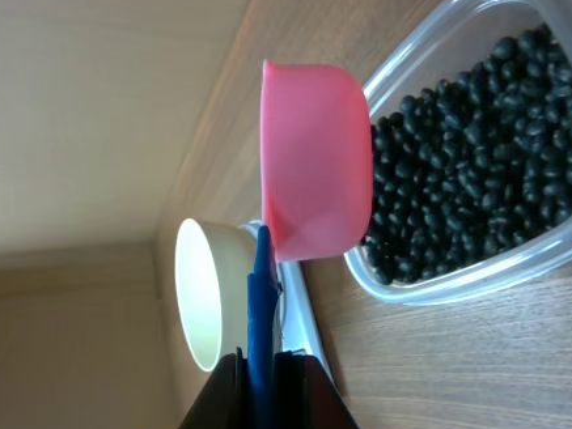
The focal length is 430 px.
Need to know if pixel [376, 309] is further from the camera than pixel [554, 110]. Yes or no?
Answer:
Yes.
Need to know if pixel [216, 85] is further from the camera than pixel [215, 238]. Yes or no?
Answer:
Yes.
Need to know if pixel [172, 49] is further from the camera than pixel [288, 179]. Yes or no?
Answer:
Yes.
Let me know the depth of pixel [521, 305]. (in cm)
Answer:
About 24.2 cm.
